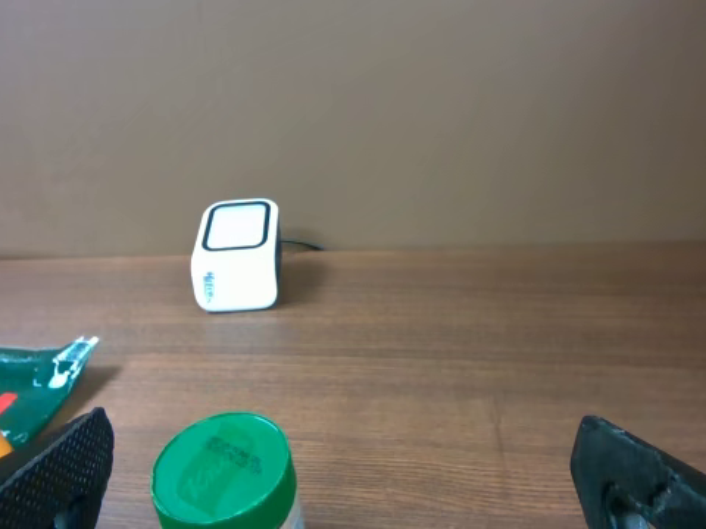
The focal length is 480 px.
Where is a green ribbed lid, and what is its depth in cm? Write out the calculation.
Location: (224, 484)
Edge pixels: (153, 470), (293, 470)
Span in pixels = 293 - 153 = 140 px
Actual span: about 6.5 cm
Distance = focal length * actual span / span in pixels = 480 * 6.5 / 140 = 22.3 cm
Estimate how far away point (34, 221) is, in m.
0.68
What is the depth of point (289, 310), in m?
0.51
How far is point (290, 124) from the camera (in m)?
0.58
